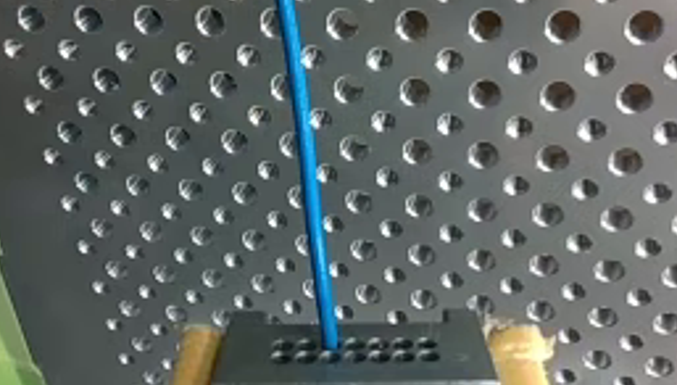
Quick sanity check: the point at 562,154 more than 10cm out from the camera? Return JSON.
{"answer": true}
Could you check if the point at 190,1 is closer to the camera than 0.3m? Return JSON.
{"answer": true}
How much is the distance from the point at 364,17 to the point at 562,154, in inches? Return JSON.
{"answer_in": 2.8}
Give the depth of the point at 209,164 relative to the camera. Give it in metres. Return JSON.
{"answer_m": 0.270}
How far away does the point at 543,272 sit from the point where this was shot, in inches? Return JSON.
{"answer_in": 10.2}
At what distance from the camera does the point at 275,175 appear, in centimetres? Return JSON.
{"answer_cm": 26.4}
